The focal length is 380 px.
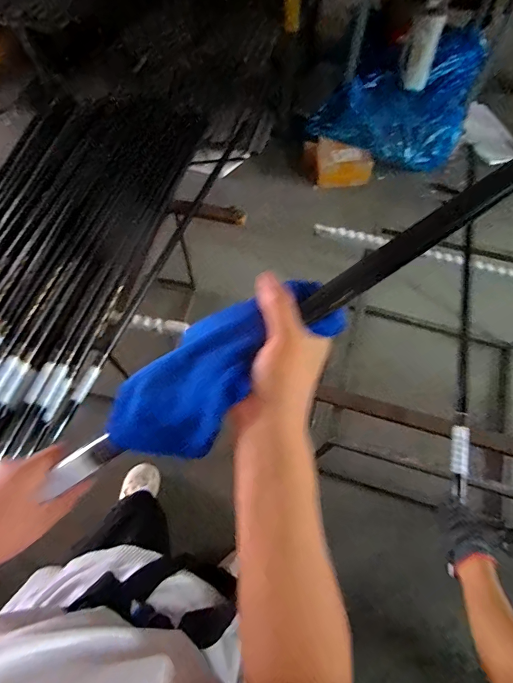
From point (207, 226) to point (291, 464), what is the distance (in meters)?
1.52

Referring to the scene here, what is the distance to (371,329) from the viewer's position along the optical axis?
137.3 cm

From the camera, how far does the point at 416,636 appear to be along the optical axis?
1049mm

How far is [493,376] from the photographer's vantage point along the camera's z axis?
4.482 ft

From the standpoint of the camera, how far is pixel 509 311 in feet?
4.31

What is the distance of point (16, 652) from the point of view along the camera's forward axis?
0.23 meters

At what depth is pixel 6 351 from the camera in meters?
0.79

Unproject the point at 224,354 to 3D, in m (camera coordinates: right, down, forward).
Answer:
(-0.024, 0.009, 0.281)

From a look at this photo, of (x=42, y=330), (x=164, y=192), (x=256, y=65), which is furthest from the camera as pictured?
(x=256, y=65)

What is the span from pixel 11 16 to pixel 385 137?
5.182 feet

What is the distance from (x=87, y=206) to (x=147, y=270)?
0.770 ft

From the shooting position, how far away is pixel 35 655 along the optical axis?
0.24 m

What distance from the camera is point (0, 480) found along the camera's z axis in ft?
1.06

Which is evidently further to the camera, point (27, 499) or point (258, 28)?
point (258, 28)

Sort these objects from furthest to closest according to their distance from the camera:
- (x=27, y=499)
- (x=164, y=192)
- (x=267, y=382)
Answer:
(x=164, y=192), (x=27, y=499), (x=267, y=382)

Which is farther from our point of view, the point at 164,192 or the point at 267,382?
the point at 164,192

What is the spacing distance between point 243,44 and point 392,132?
70.0 cm

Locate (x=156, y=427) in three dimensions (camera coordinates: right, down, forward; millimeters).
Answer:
(-81, 69, 305)

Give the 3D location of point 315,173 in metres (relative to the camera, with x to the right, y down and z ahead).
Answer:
(0.258, -0.736, 1.663)

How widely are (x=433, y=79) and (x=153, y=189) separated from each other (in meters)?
1.41

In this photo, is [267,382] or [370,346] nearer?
[267,382]

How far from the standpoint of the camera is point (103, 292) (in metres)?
0.91

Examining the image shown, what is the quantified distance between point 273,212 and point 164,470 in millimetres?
1154
